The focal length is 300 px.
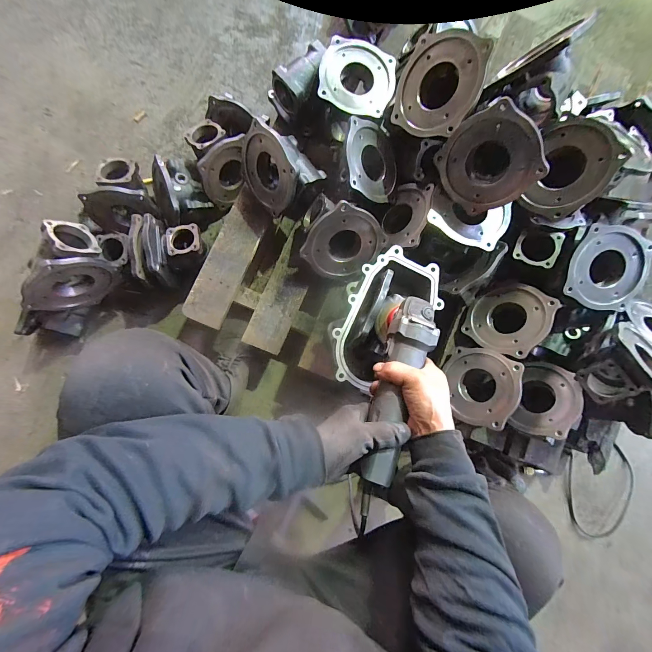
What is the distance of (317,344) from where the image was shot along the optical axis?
2.239ft

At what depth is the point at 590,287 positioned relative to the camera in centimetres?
59.7

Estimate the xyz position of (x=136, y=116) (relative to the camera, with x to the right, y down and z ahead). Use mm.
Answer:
(-508, -560, 810)

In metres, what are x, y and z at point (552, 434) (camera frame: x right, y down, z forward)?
(0.457, 0.219, 0.610)

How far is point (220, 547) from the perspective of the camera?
387mm

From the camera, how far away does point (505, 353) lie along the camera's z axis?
2.045 ft

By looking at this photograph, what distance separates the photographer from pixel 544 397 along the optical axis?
2.101 ft

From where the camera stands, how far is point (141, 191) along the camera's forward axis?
67.2 cm

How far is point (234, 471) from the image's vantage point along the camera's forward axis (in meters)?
0.302

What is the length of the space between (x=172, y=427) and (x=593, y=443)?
0.908 meters

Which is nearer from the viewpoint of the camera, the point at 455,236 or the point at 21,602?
the point at 21,602

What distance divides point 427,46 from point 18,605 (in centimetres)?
82.4

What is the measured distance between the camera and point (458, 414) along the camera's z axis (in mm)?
639

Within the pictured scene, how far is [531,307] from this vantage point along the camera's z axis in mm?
629

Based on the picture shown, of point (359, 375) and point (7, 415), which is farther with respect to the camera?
point (7, 415)

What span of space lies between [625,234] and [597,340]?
20.8cm

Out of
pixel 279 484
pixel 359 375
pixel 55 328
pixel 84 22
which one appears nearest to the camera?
pixel 279 484

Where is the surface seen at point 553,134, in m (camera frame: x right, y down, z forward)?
(0.419, -0.353, 0.557)

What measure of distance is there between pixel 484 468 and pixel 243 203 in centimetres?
86.9

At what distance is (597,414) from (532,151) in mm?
604

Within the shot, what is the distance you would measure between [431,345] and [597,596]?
3.089ft

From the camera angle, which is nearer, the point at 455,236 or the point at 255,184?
the point at 455,236

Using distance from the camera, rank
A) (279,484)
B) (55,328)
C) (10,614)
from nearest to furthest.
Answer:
1. (10,614)
2. (279,484)
3. (55,328)
